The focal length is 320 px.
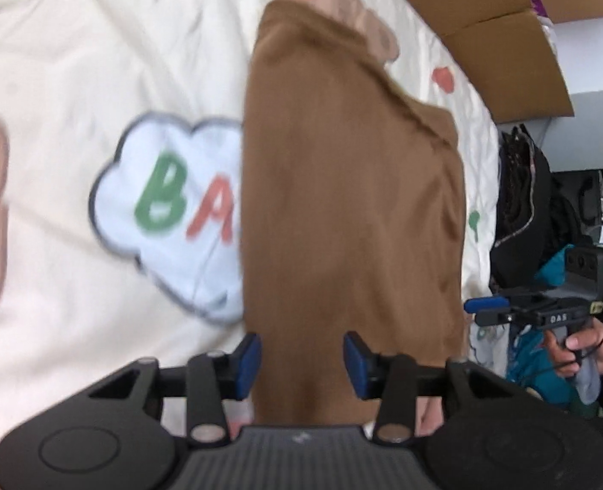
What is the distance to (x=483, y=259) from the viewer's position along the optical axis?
1.432 ft

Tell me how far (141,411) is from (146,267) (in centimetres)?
11.6

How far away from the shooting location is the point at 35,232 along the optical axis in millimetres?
121

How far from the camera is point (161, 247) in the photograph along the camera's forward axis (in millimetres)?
167

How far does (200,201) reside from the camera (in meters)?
0.182

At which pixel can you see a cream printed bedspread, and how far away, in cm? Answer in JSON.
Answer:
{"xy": [57, 306], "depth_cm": 12.4}

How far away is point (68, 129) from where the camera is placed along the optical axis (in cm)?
12.6

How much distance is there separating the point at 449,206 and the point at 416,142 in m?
0.079

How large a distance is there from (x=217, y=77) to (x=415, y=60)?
0.983 feet

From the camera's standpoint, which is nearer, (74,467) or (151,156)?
(74,467)

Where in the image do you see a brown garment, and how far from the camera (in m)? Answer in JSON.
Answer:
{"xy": [347, 204], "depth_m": 0.221}

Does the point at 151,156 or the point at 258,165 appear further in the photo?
the point at 258,165

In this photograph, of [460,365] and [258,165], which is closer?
[460,365]

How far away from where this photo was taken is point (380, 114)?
0.266 metres

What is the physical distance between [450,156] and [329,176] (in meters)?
0.194

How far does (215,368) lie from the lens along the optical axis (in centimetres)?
9.3

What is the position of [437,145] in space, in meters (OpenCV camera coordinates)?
(0.150, -0.112, 0.315)

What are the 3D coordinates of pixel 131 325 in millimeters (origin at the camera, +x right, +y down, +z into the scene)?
(-92, 42, 148)

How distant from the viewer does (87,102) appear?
132 millimetres
